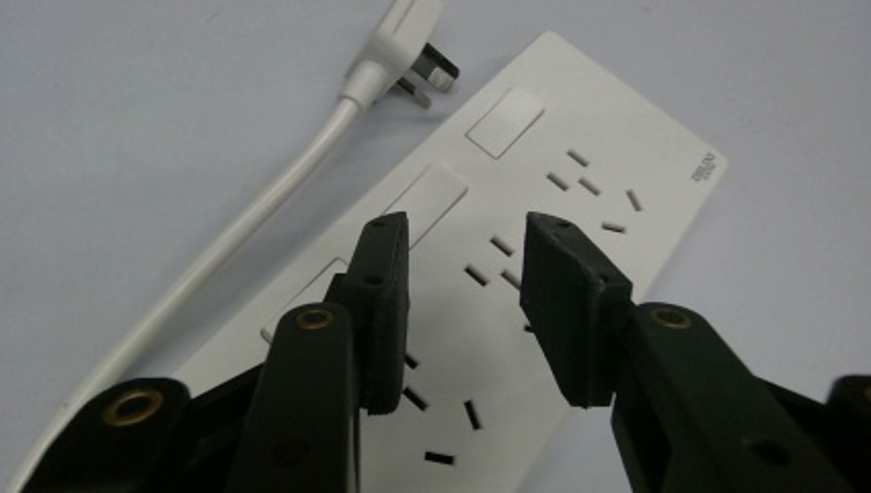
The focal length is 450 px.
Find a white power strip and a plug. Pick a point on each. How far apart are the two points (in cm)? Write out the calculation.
White power strip: at (557, 146), depth ~ 15.2 cm
Plug: at (397, 52), depth ~ 15.0 cm
Difference across the image ~ 6.3 cm
Depth difference = 15.2 - 15.0 = 0.2 cm
Straight-line distance = sqrt(difference across the image**2 + depth difference**2) = sqrt(6.3**2 + 0.2**2) = 6.3 cm
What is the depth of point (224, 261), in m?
0.13
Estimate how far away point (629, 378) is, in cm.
7.4
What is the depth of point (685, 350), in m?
0.07
